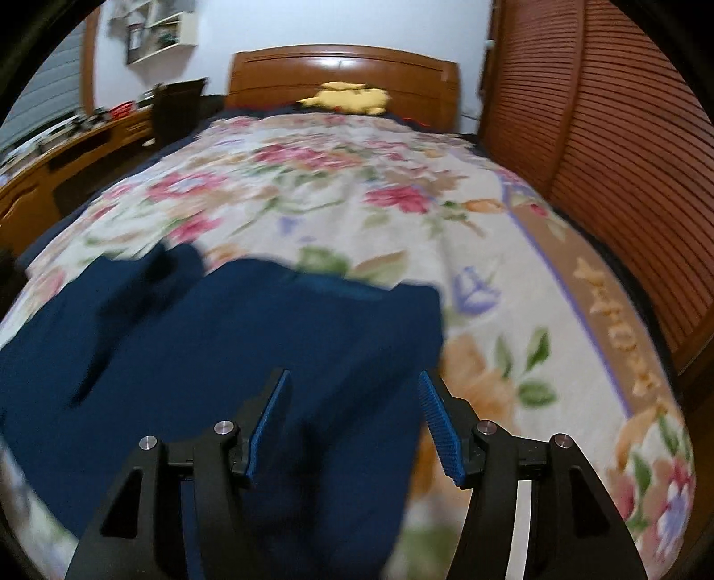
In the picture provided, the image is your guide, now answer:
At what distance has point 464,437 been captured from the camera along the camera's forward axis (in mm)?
70

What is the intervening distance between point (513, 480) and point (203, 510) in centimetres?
7.2

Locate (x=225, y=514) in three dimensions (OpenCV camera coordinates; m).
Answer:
(-0.027, 0.044, 0.041)

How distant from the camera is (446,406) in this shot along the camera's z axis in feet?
0.284

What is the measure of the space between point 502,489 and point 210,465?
0.071 m

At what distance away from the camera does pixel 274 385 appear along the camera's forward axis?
0.096 meters

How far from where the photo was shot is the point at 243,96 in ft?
4.115

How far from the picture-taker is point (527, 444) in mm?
65

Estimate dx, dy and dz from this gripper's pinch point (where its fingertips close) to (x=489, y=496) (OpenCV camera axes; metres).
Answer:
(0.030, 0.007, -0.082)

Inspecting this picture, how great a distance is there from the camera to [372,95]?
42.99 inches

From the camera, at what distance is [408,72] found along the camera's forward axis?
1.222 metres

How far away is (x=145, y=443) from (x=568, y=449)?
0.123 meters

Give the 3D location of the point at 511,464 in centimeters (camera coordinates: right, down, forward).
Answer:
(4.1, 4.1, 5.5)

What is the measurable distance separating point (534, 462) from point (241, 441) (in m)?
0.083

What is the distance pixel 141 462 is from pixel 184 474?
0.014 meters

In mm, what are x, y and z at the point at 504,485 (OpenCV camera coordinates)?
(36, 43, 49)

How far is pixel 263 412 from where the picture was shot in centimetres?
8.0

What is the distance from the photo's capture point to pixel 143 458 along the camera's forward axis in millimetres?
51

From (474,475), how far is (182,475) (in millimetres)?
81
